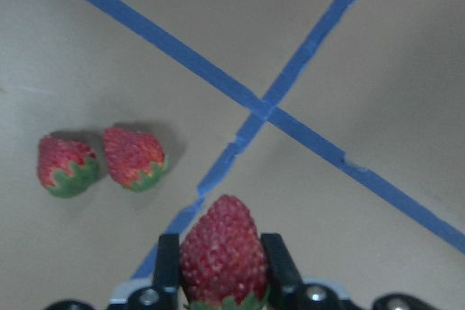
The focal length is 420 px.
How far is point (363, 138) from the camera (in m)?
0.24
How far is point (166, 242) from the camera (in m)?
0.15
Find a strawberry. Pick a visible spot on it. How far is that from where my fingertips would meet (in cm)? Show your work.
Where the fingertips would meet: at (220, 261), depth ≈ 16.0 cm
Strawberry: at (224, 262), depth ≈ 13.3 cm
Ahead = object depth − fingertip depth = 13.3 − 16.0 = -2.7 cm
Right of the fingertips ≈ -0.1 cm
Down from the fingertips ≈ -1.0 cm
Straight-line distance = √(ahead² + right² + down²) = √((-2.7)² + (-0.1)² + (-1.0)²) = 2.9 cm
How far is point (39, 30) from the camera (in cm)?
22.4
